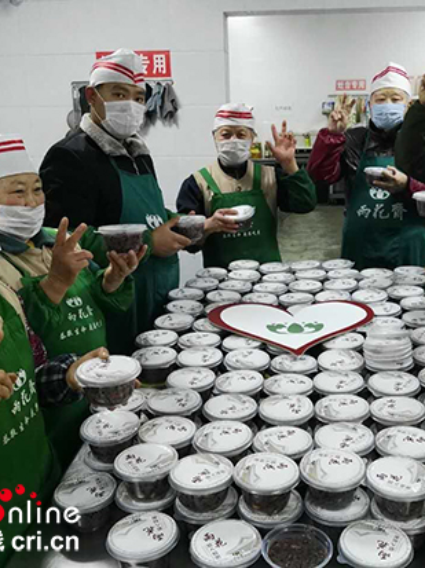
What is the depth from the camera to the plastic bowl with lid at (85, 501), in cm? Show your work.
Opposite edges: (53, 500), (114, 500)
Physical size parallel to the image plane ≈ 14.0 cm
Apparent size = 114 − 53 = 61 px
Focal length ≈ 570 px
Distance = focal length × physical size ÷ apparent size = 570 × 14.0 ÷ 61 = 130.8 cm
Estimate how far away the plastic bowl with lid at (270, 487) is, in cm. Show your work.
Opposite edges: (234, 480), (299, 480)
Physical size parallel to the image plane ≈ 14.6 cm
Apparent size = 299 − 234 = 65 px
Distance = focal length × physical size ÷ apparent size = 570 × 14.6 ÷ 65 = 128.0 cm
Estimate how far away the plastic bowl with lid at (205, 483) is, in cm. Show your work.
Opposite edges: (169, 480), (233, 480)
Physical size parallel to the image plane ≈ 14.3 cm
Apparent size = 233 − 169 = 64 px
Distance = focal length × physical size ÷ apparent size = 570 × 14.3 ÷ 64 = 127.4 cm
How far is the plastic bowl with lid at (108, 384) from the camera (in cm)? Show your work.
Opposite edges: (75, 372), (141, 372)
Physical size parallel to the image plane ≈ 16.1 cm
Apparent size = 141 − 75 = 66 px
Distance = focal length × physical size ÷ apparent size = 570 × 16.1 ÷ 66 = 139.0 cm
